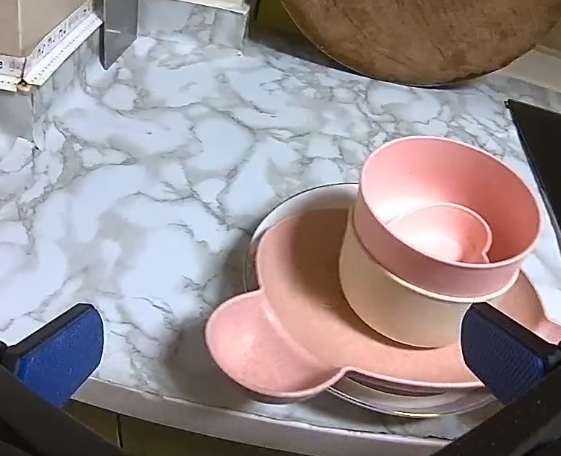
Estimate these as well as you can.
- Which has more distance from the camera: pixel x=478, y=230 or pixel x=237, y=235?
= pixel x=237, y=235
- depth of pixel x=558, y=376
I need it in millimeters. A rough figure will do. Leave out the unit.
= 85
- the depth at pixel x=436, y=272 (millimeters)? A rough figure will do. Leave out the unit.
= 279
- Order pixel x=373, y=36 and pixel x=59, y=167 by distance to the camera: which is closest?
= pixel x=59, y=167
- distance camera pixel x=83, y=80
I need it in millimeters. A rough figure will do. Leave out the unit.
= 520
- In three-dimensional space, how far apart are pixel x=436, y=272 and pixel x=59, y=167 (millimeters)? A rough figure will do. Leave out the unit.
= 309
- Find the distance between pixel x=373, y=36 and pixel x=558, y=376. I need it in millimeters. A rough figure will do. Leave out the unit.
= 578
